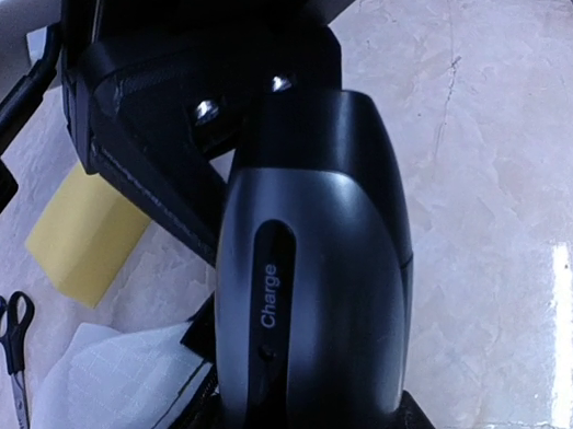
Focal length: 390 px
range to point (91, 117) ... 0.076 meters
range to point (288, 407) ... 0.063 meters
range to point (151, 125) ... 0.071 meters
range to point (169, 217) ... 0.092 meters
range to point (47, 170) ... 0.309 meters
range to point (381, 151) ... 0.064 meters
